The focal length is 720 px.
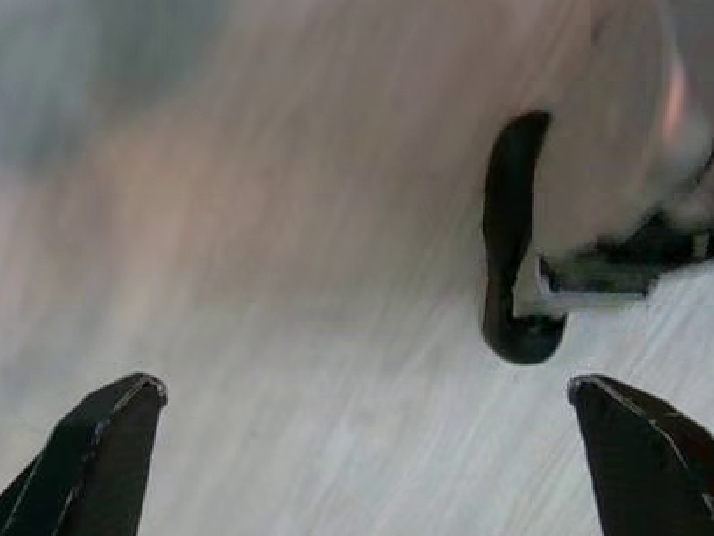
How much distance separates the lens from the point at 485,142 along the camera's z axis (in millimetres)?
532

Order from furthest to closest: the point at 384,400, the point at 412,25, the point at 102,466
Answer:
1. the point at 384,400
2. the point at 412,25
3. the point at 102,466

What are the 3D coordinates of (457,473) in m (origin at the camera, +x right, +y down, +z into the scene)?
(0.084, 0.173, 0.606)

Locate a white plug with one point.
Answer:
[606, 207]

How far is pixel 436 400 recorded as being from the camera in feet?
1.928

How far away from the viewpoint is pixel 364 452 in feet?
1.983

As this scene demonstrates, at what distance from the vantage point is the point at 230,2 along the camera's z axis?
51.2 cm

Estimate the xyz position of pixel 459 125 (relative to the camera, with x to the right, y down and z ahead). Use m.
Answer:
(0.074, -0.104, 0.529)

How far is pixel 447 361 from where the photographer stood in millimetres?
578

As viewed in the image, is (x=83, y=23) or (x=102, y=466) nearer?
(x=102, y=466)

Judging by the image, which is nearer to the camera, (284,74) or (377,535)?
(284,74)

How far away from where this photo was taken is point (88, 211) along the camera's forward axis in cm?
55.9

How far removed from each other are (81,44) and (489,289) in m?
0.357

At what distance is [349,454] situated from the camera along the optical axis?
0.606 meters

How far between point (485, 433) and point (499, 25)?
31.8cm

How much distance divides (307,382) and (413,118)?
0.750ft

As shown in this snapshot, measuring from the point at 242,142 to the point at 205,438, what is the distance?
255 mm

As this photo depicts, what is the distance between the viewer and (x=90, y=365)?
59.6 centimetres
